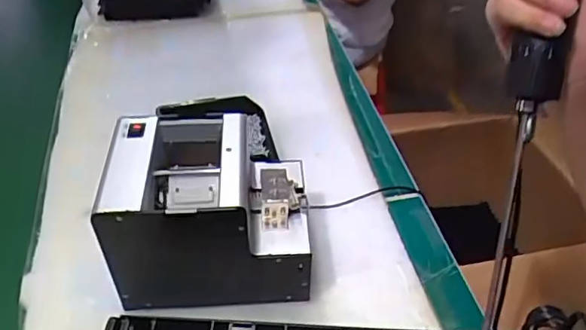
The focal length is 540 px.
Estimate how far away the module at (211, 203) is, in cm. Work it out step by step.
Edge pixels: (91, 216), (307, 216)
Real span ≈ 20.9 cm
Apparent span = 307 − 91 = 216 px
Depth = focal length × real span / apparent span = 540 × 20.9 / 216 = 52.2 cm
